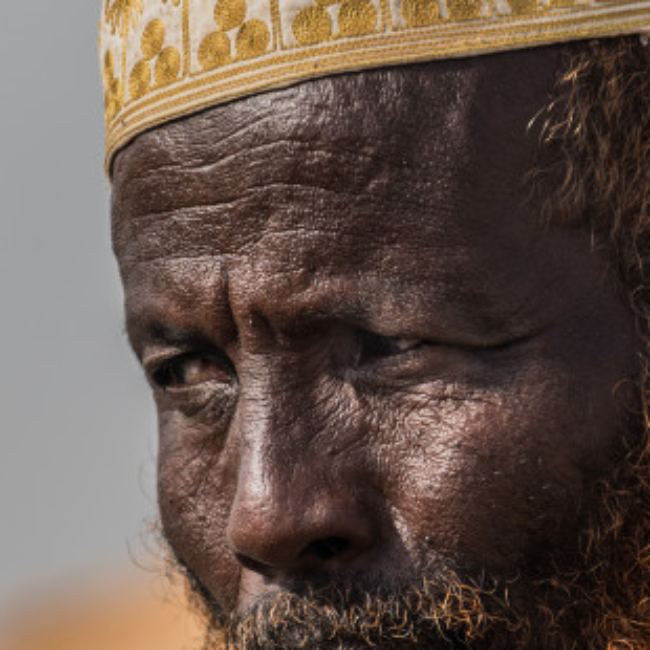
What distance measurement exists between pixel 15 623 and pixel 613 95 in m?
31.7

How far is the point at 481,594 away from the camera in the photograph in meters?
4.19

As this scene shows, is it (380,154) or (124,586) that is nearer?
(380,154)

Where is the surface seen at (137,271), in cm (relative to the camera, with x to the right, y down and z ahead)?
(-22, -6, 461)

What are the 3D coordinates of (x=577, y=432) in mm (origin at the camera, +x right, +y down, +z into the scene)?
(279, 119, 4315)

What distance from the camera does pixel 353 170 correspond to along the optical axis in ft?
13.9

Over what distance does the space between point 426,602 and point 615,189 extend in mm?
571

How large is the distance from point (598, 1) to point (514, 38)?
149 millimetres

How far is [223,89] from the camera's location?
14.5 feet

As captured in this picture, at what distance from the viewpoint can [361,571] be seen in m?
4.18

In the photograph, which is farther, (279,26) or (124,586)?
(124,586)

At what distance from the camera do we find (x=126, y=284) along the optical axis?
4688mm

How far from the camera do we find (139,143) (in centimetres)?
466

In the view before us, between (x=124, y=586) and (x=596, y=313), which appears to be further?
(x=124, y=586)

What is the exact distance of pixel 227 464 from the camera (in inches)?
175

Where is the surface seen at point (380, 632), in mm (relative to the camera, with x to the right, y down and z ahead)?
(59, 328, 4165)

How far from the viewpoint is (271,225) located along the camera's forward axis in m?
4.29

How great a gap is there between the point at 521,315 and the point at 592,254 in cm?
16

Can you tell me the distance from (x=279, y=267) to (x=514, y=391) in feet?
0.95

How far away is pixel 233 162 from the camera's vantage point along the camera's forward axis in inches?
172

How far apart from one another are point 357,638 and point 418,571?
0.32 feet
